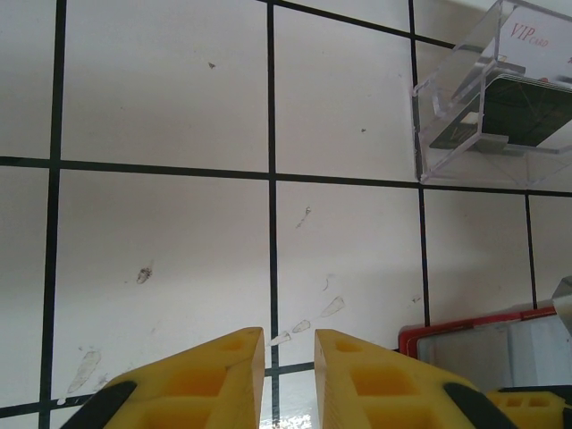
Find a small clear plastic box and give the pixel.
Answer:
(456, 98)

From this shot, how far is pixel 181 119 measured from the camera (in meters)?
0.173

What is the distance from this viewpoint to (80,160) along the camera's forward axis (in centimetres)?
15.5

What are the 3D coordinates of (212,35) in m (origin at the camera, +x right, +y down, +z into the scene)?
(-0.037, -0.094, 0.182)

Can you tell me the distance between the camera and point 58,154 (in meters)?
0.152

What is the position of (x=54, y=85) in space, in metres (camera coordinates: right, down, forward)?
(-0.101, -0.058, 0.154)

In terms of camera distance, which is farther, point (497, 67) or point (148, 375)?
point (497, 67)

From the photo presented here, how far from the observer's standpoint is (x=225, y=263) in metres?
0.174

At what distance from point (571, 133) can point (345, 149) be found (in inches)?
7.68

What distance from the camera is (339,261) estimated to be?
0.197 meters

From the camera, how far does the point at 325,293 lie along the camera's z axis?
0.193 m

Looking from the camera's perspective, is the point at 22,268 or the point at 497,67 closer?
the point at 22,268

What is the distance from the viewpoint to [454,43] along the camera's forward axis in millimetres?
246

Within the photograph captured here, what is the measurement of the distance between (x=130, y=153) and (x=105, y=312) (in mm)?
72

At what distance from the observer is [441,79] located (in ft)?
0.686

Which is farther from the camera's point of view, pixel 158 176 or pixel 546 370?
pixel 546 370

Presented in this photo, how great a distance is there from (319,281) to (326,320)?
0.071ft

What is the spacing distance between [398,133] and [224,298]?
0.144m
